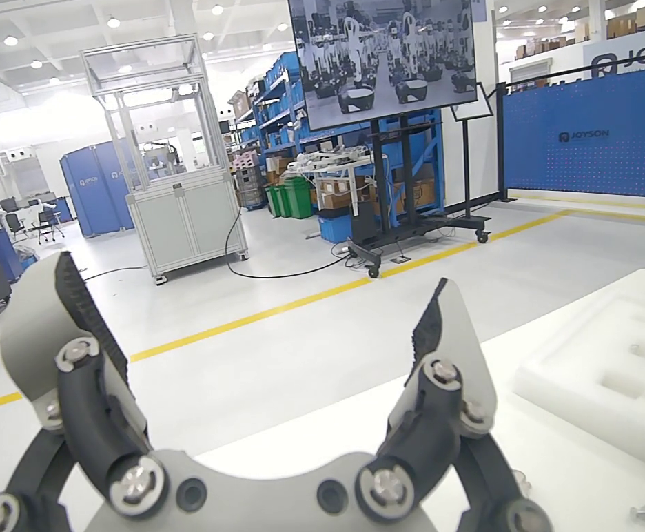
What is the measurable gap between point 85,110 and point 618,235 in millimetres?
8585

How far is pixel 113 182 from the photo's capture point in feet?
19.628

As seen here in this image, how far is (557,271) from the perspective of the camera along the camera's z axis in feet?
6.997

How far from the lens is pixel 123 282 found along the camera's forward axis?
3116mm

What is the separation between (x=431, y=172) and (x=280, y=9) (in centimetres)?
539.1

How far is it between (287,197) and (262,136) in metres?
1.784

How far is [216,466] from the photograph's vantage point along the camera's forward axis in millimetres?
397

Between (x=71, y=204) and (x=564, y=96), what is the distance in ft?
27.489

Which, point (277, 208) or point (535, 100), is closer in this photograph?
point (535, 100)

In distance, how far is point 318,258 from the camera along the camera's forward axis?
2964 millimetres

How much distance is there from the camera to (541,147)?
3.285 metres

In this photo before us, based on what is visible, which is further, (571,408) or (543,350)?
(543,350)

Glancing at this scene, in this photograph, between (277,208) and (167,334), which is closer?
(167,334)

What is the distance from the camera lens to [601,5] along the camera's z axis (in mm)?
6665

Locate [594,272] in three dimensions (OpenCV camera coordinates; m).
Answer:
(1.527, 0.036, 2.050)

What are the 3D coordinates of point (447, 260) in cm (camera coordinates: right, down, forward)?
(88.2, -3.7, 251.9)

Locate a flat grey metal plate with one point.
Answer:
(256, 514)

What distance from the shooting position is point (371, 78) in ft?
7.365
